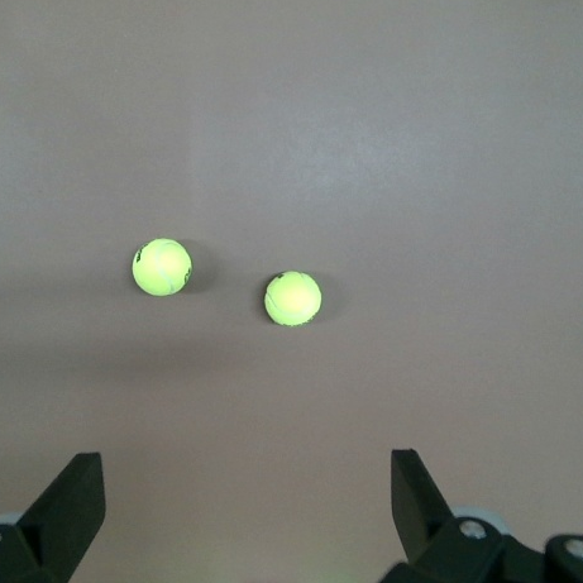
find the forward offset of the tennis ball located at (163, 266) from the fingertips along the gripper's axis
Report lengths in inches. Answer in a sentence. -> The forward offset of the tennis ball located at (163, 266) from the gripper's fingertips along the gripper's axis is 15.4 in.
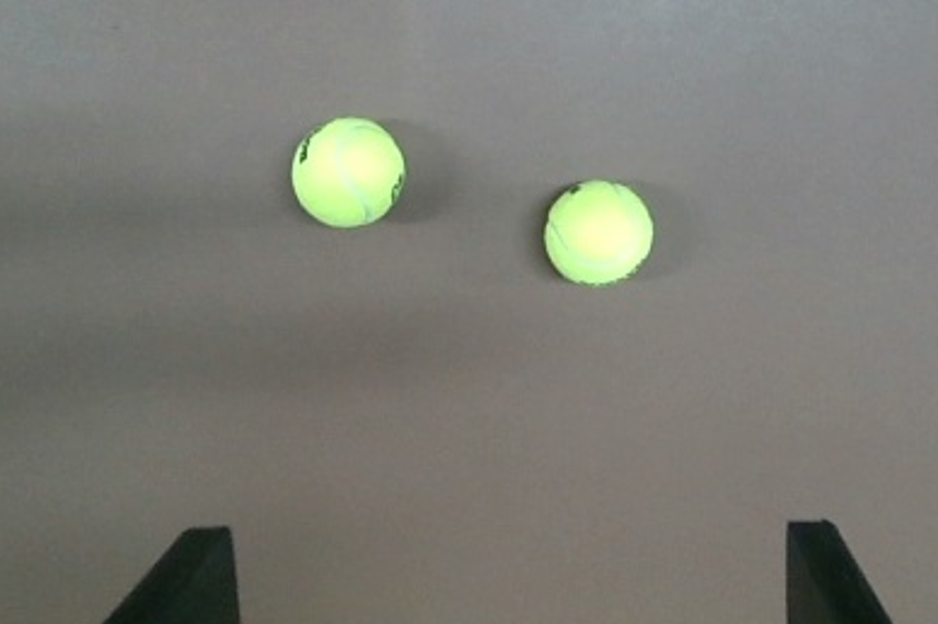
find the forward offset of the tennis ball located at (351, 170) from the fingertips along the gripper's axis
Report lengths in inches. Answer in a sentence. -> The forward offset of the tennis ball located at (351, 170) from the gripper's fingertips along the gripper's axis is 15.4 in.
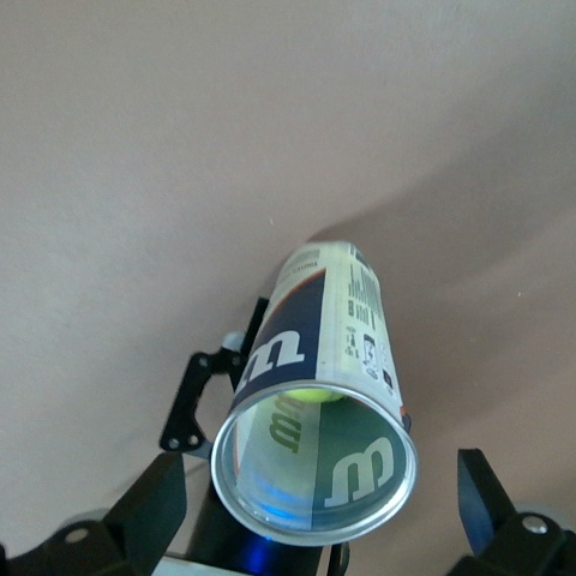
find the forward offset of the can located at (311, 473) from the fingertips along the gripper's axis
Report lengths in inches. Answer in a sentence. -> The forward offset of the can located at (311, 473) from the gripper's fingertips along the gripper's axis is 1.8 in.
